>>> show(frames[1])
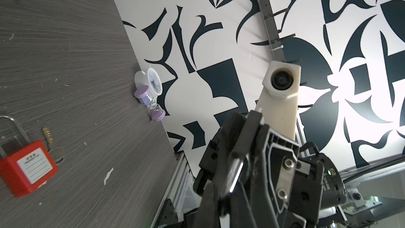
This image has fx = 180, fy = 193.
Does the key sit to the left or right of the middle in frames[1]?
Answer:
Left.
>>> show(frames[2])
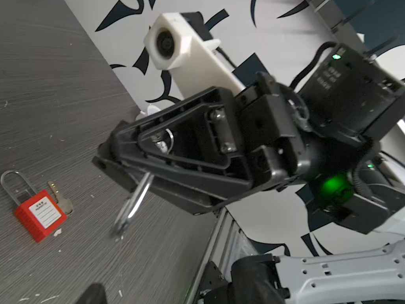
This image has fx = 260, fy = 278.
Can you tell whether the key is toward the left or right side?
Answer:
Left.
